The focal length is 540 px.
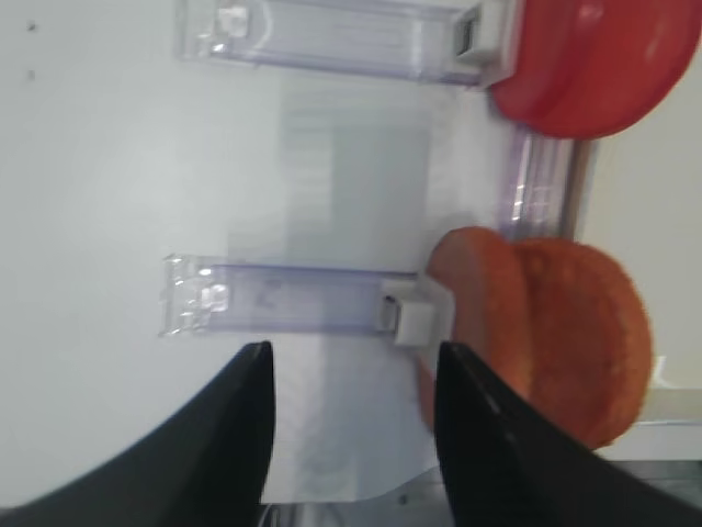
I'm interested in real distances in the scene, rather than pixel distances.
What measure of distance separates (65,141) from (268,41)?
10.4 centimetres

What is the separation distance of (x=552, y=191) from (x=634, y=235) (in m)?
0.056

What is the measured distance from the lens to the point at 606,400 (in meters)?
0.211

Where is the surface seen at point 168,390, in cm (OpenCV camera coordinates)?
(-9.2, 7.6, 27.2)

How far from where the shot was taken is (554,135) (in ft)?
0.820

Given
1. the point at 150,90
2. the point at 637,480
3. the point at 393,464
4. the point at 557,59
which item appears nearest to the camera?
the point at 637,480

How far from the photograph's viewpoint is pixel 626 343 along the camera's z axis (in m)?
0.204

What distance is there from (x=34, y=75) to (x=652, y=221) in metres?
0.321

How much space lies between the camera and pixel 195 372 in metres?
0.273

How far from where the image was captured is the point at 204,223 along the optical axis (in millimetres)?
263

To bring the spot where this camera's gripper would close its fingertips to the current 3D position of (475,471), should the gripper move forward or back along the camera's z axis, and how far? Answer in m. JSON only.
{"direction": "back", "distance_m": 0.032}

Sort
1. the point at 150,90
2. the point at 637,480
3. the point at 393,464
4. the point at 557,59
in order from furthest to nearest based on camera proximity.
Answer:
1. the point at 393,464
2. the point at 150,90
3. the point at 557,59
4. the point at 637,480

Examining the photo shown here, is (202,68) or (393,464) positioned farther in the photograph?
(393,464)

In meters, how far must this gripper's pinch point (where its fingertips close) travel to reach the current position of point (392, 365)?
0.175

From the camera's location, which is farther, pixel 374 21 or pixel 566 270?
pixel 374 21

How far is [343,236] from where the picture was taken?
0.275 meters

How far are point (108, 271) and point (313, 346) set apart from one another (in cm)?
10.7

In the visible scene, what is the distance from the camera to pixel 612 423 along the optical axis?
0.211m

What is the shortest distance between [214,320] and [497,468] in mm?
213

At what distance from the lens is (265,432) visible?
4.31 inches

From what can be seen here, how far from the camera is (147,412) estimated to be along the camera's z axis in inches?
10.70

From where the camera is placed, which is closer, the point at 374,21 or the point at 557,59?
the point at 557,59

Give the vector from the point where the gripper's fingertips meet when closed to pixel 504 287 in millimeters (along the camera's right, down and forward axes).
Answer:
(55, -10, 77)

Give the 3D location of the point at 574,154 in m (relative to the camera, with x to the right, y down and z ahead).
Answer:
(0.118, -0.045, 0.287)

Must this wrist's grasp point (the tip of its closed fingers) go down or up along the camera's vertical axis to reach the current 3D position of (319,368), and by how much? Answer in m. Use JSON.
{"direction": "down", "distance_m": 0.040}

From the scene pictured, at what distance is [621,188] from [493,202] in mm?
73

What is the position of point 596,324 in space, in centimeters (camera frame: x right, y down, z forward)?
(9.6, 3.4, 21.3)
